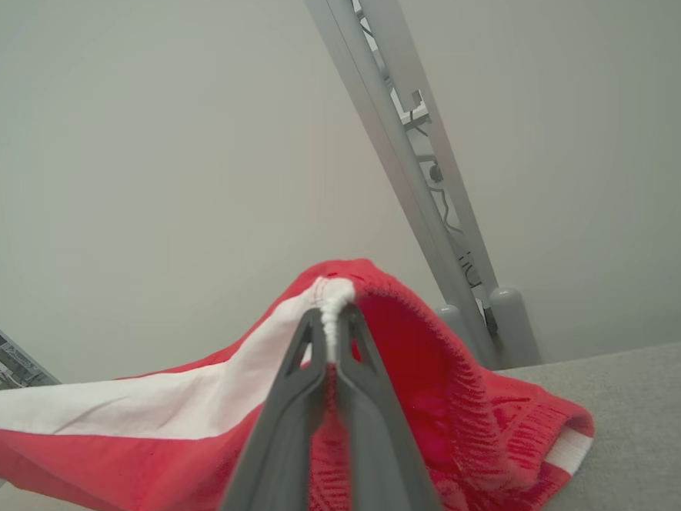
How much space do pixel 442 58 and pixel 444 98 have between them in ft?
0.117

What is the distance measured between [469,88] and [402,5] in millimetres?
95

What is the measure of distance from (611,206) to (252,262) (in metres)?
0.420

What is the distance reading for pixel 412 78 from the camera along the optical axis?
362 mm

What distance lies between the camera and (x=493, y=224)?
16.62 inches

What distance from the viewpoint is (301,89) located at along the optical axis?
385 millimetres

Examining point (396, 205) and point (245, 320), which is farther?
point (245, 320)

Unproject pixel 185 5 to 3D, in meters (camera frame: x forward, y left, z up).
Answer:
(0.364, 0.154, 0.248)

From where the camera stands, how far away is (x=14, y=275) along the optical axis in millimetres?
666

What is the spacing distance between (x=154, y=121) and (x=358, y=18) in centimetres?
26.3

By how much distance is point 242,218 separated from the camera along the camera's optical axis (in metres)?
0.490

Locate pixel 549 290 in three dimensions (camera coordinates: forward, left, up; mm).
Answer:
(449, -243, -41)

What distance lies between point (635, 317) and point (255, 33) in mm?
512

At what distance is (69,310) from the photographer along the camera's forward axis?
691 millimetres

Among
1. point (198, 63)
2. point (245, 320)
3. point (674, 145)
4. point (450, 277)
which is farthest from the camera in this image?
point (245, 320)

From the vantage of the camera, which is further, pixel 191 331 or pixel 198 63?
pixel 191 331

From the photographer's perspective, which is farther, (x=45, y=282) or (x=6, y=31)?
(x=45, y=282)

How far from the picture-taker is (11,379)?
3.717ft

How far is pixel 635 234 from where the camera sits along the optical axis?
1.261ft

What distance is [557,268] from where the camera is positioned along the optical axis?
0.430 meters

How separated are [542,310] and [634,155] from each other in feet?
0.656

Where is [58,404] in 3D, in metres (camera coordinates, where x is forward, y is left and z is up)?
(0.205, 0.159, -0.084)

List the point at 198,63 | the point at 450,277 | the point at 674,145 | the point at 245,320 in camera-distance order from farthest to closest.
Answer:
1. the point at 245,320
2. the point at 450,277
3. the point at 198,63
4. the point at 674,145
